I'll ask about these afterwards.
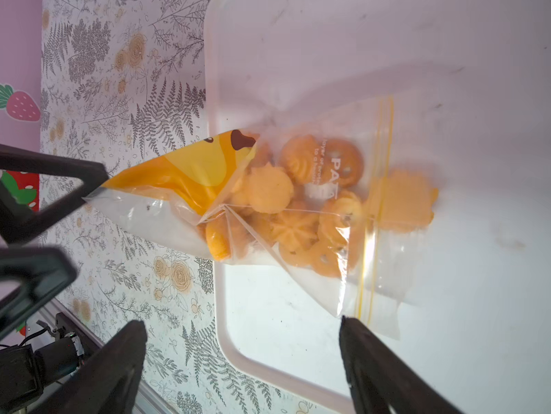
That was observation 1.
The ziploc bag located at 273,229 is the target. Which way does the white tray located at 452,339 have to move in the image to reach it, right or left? left
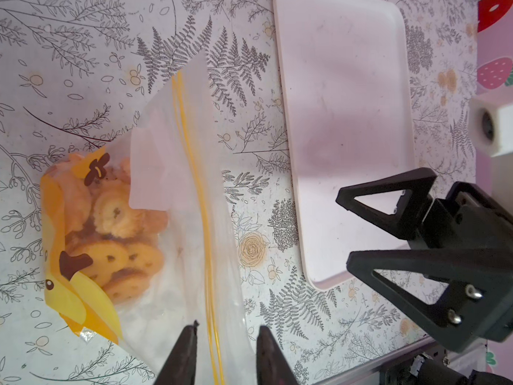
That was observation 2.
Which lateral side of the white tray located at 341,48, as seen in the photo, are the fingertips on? left
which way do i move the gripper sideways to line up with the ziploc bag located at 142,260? left
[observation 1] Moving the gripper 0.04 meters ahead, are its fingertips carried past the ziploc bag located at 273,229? No
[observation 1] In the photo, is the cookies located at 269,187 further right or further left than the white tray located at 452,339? left
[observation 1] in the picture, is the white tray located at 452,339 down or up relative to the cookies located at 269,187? down
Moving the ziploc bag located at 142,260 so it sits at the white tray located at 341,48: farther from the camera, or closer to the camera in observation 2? farther
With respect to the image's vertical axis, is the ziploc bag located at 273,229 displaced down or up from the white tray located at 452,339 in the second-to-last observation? up
